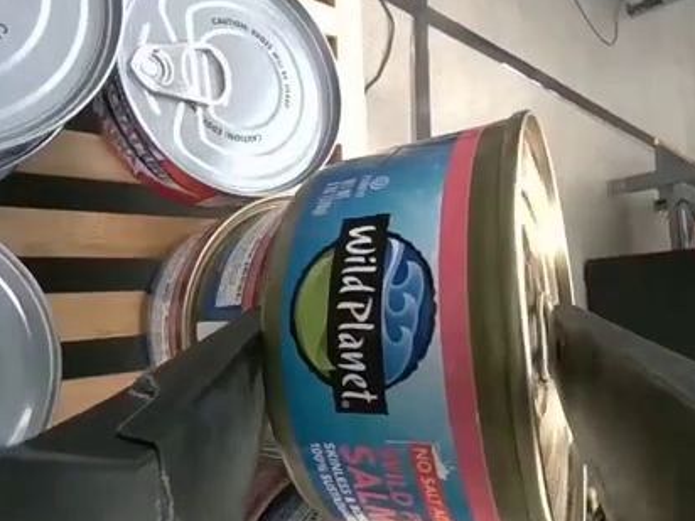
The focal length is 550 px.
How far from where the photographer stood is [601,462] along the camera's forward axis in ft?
0.286

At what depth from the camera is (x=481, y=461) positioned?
84 mm

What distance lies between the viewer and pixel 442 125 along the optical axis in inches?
72.12

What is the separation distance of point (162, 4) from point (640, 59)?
355.3cm

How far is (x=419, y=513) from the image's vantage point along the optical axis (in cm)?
9.3

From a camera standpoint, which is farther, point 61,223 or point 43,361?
point 61,223

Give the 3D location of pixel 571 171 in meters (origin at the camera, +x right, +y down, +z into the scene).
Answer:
(0.996, -0.398, 2.389)

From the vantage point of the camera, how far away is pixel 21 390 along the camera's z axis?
0.140 meters

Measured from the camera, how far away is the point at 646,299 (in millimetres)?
2137

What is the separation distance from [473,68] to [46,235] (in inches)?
79.54

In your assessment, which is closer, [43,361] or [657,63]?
[43,361]

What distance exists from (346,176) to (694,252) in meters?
2.329

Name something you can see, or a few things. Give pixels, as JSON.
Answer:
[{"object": "lid", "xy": [554, 302]}]

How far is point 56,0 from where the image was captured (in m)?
0.126

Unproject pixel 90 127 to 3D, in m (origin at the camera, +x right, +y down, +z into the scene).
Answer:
(-0.085, -0.044, 0.185)

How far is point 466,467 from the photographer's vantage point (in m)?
0.086

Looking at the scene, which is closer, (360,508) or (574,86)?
(360,508)

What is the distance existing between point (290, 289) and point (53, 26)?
0.085 meters
